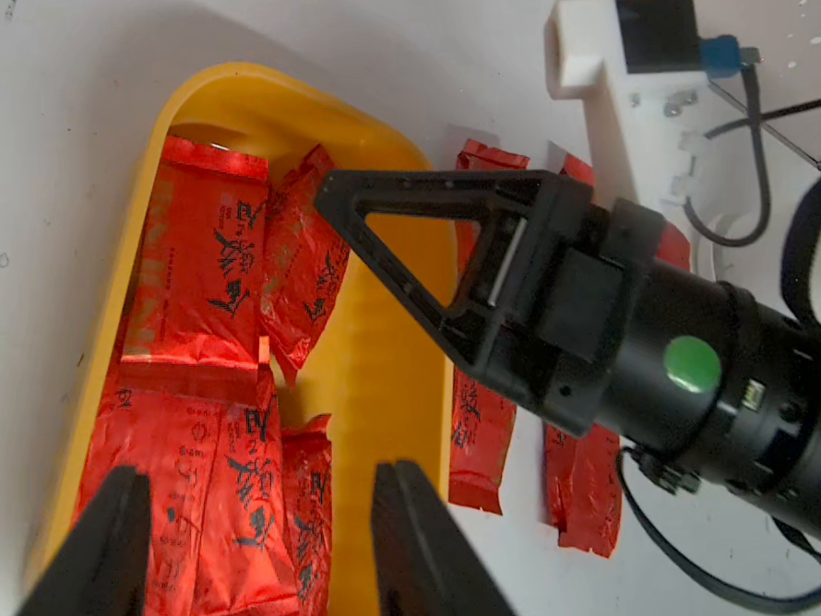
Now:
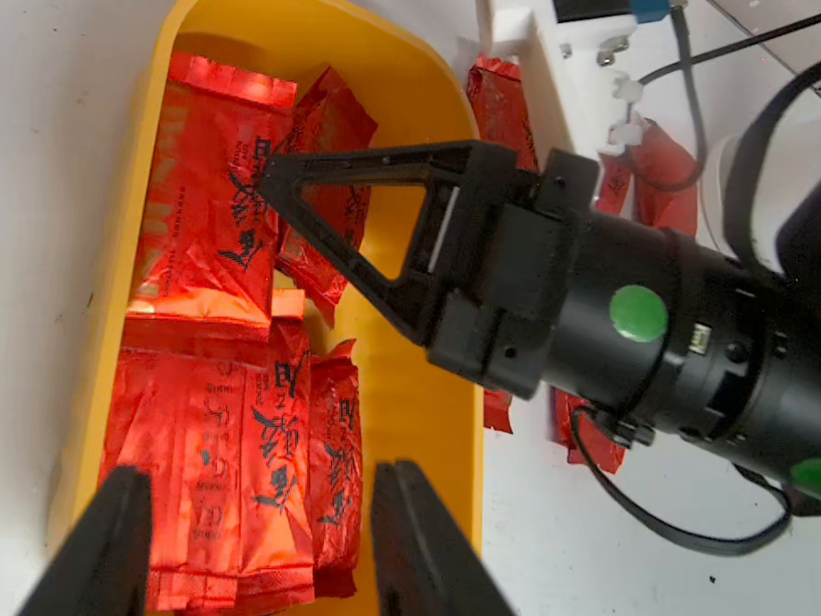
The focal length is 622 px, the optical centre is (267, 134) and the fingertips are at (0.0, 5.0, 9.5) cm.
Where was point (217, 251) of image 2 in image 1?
[206, 299]
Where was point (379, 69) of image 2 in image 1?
[360, 151]
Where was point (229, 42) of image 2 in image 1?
[218, 130]
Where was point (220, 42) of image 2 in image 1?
[211, 130]
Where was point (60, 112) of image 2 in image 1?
[71, 204]
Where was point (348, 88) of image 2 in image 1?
[332, 164]
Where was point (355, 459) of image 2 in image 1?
[324, 533]
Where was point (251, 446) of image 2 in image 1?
[227, 493]
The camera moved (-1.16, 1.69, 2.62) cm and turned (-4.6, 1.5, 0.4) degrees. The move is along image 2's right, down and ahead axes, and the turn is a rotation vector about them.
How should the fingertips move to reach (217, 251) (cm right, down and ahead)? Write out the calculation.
Match in image 1: (206, 299)
Lens distortion: small, but non-square pixels can throw off triangulation
Depth ≈ 23.0 cm
Right of the camera ≈ -1.9 cm
Down from the camera ≈ 4.0 cm
Offset = (right, down, depth) - fingertips = (-1.9, 4.0, 23.0) - (0.0, 5.0, 9.5) = (-1.9, -1.0, 13.5) cm
Between the fingers? no
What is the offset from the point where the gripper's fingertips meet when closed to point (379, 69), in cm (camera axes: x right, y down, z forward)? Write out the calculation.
Match in image 1: (360, 151)
Lens distortion: small, but non-square pixels can throw off triangulation
Depth ≈ 29.6 cm
Right of the camera ≈ 5.3 cm
Down from the camera ≈ -2.9 cm
Offset = (right, down, depth) - fingertips = (5.3, -2.9, 29.6) - (0.0, 5.0, 9.5) = (5.3, -7.9, 20.1) cm
Between the fingers? no
